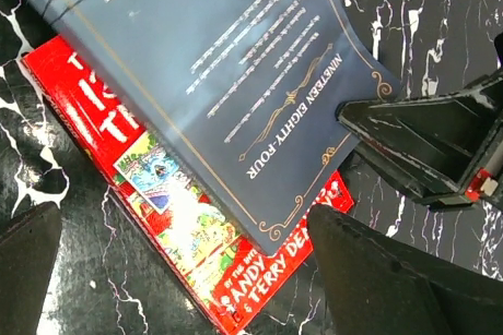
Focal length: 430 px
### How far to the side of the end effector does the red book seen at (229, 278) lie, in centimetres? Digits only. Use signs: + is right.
2.3

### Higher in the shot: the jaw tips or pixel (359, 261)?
the jaw tips

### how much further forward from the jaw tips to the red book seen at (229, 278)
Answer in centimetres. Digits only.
2.8

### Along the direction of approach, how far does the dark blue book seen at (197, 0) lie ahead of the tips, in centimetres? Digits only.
11.1

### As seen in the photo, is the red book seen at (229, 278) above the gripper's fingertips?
no

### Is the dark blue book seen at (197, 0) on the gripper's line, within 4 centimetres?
yes

